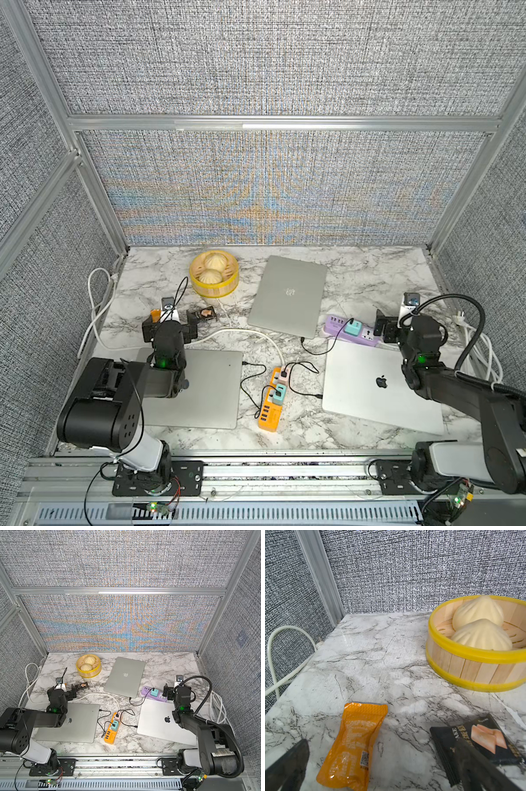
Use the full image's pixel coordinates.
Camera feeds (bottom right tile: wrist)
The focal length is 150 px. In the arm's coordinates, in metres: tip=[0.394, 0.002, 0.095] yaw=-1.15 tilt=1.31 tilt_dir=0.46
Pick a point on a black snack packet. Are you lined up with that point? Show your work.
Black snack packet: pixel (481, 740)
Going straight down, the gripper lands at: (389, 778)
Offset right in the image ≈ 0.097 m
Offset up in the image ≈ 0.023 m
Image right, in the arm's axes = (cos(yaw), sin(yaw)) = (cos(-1.15), sin(-1.15)) = (0.408, -0.913)
Image up, in the arm's axes = (-sin(yaw), cos(yaw)) = (0.913, 0.408)
Move = offset right × image right + offset up × image up = 0.097 × (0.408, -0.913) + 0.023 × (0.913, 0.408) = (0.061, -0.079) m
Target = tip + move = (0.394, 0.002) + (0.061, -0.079) = (0.455, -0.077) m
Distance to move = √(0.061² + (-0.079)²) = 0.100 m
Lined up (within 0.02 m)? 0.100 ≥ 0.02, so no
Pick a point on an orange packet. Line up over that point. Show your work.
Orange packet: pixel (354, 744)
Going straight down, the gripper lands at: (389, 778)
Offset right in the image ≈ -0.037 m
Offset up in the image ≈ 0.028 m
Image right, in the arm's axes = (cos(yaw), sin(yaw)) = (cos(-1.15), sin(-1.15)) = (0.408, -0.913)
Image up, in the arm's axes = (-sin(yaw), cos(yaw)) = (0.913, 0.408)
Move = offset right × image right + offset up × image up = -0.037 × (0.408, -0.913) + 0.028 × (0.913, 0.408) = (0.010, 0.045) m
Target = tip + move = (0.394, 0.002) + (0.010, 0.045) = (0.404, 0.047) m
Distance to move = √(0.010² + 0.045²) = 0.046 m
Lined up before moving (within 0.02 m)? 0.046 ≥ 0.02, so no
